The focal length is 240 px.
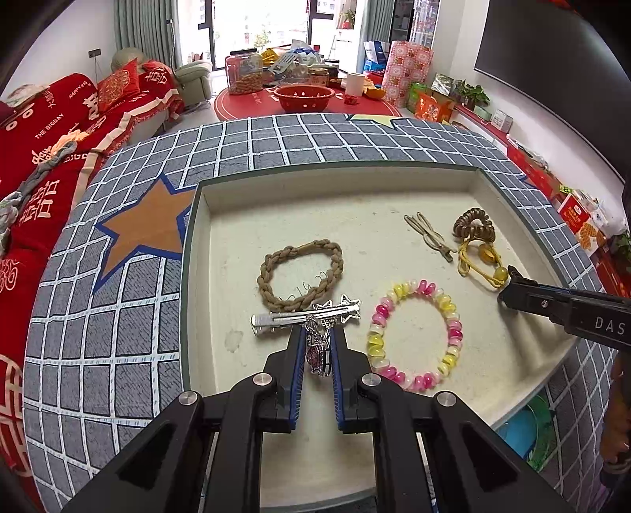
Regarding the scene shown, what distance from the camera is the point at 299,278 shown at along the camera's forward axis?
0.519 feet

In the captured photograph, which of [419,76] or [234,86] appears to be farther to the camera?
[419,76]

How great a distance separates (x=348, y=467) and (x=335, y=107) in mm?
864

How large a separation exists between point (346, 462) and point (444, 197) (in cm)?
24.7

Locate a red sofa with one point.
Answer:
(47, 130)

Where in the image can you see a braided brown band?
(300, 274)

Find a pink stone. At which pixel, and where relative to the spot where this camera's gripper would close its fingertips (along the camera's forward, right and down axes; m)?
[316, 355], offset (-0.007, -0.001, 0.010)

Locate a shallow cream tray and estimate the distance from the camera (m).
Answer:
(339, 180), 0.196 m

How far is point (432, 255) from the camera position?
0.176 meters

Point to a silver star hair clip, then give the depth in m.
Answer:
(301, 318), 0.136 m

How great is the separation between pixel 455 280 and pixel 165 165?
33.8 centimetres

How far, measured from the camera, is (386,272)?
16.5cm

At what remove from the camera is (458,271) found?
0.554ft

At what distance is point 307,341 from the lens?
5.02 inches

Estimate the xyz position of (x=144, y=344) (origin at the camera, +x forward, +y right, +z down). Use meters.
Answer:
(0.126, -0.115, 0.049)

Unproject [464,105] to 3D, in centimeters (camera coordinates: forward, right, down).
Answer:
(157.1, 136.1, -153.1)

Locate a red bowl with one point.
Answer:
[304,97]

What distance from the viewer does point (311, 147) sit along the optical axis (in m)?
0.267

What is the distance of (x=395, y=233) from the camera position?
187 mm

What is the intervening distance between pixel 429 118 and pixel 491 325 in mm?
2305

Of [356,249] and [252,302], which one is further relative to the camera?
[356,249]

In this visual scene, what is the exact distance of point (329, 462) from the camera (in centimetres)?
9.7

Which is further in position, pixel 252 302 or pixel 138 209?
pixel 138 209
